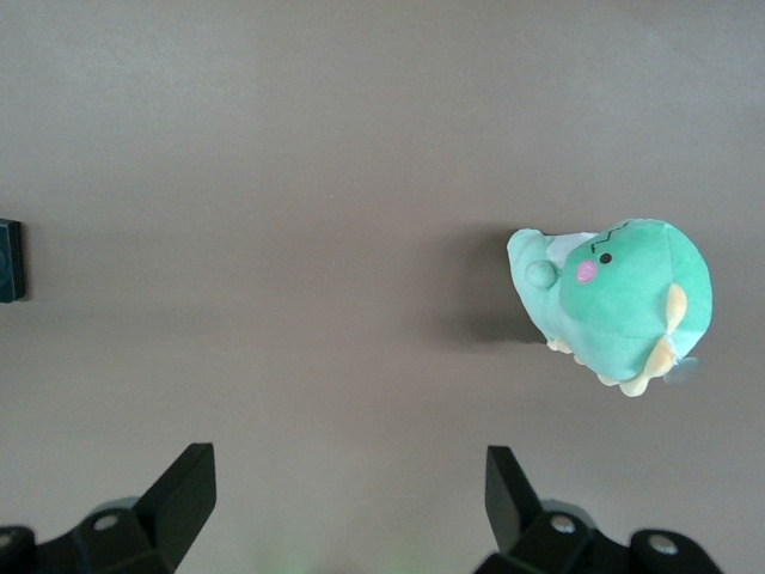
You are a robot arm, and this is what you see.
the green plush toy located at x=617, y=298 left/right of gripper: right
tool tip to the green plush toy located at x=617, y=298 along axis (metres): 0.164
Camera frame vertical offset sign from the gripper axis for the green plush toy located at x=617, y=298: up
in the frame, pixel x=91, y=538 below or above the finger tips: below
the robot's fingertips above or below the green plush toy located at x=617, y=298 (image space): below
